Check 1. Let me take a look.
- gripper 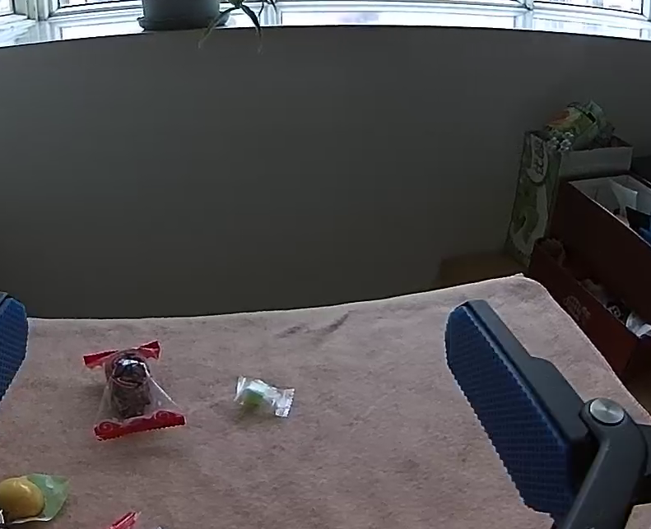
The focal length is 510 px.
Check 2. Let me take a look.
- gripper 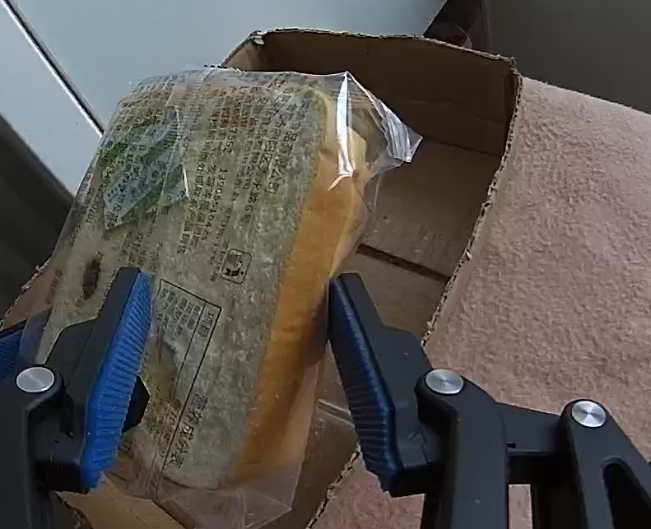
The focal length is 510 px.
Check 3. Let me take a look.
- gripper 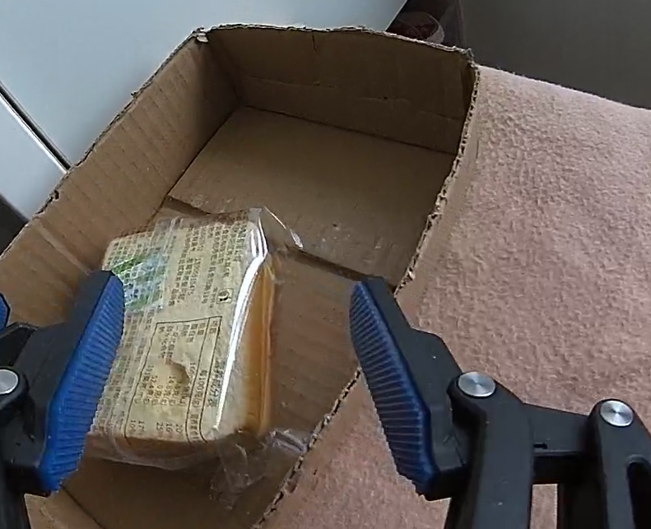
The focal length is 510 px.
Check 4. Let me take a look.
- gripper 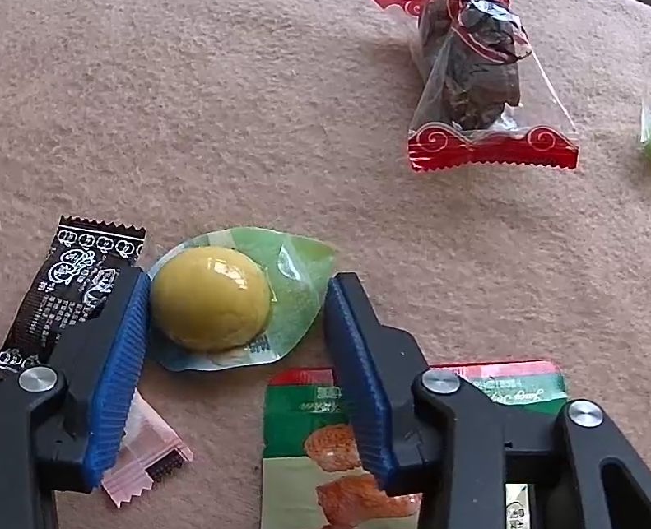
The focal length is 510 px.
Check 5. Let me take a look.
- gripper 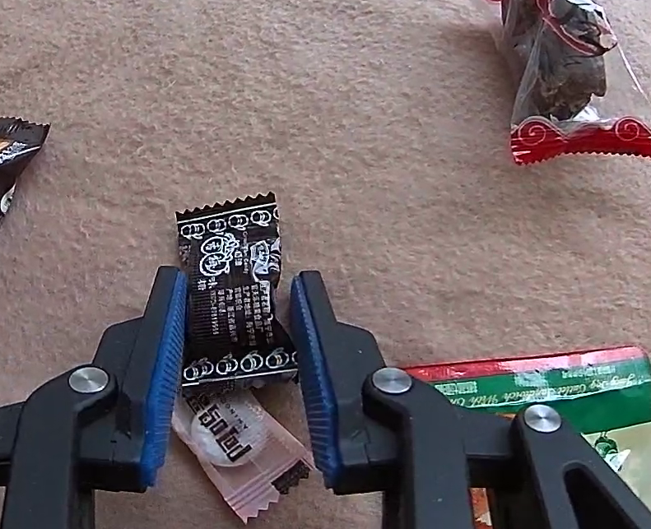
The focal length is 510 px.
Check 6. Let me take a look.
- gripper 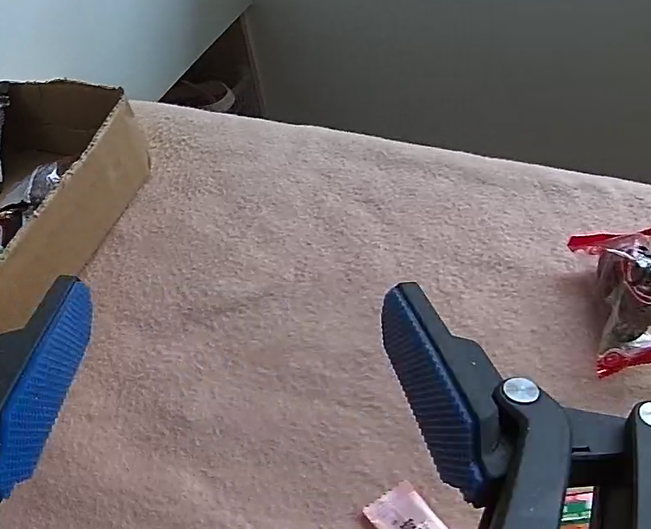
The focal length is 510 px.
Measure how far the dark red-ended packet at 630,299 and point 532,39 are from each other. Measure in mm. 570
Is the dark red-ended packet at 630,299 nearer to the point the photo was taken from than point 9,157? Yes
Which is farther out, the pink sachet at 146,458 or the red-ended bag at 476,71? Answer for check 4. red-ended bag
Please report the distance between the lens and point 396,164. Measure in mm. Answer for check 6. 310
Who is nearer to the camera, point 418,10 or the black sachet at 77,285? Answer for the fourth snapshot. black sachet at 77,285
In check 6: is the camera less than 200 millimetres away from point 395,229 No
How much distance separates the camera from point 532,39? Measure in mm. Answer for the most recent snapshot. 643
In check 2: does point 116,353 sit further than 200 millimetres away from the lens No
